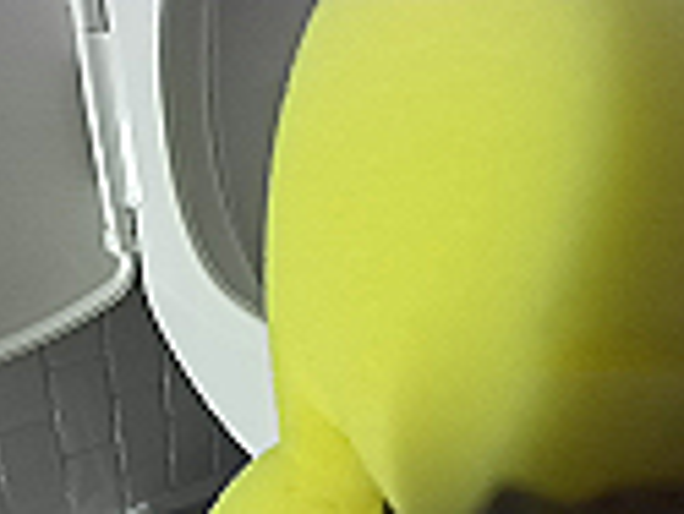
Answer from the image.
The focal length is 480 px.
Q: What depth does the camera see the spot at x=62, y=199 at?
A: 14.7 in
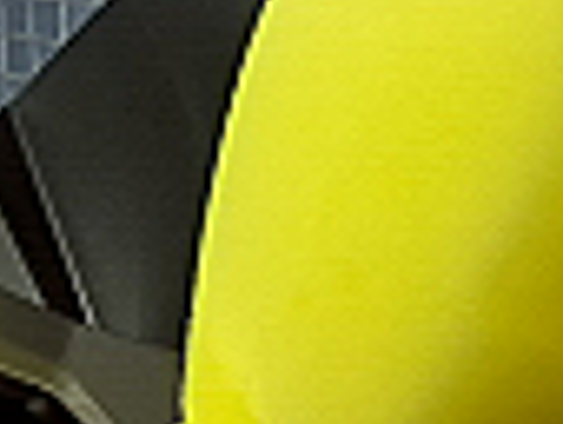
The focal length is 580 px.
Q: What depth does the camera see the spot at x=182, y=43 at?
A: 13.1 in
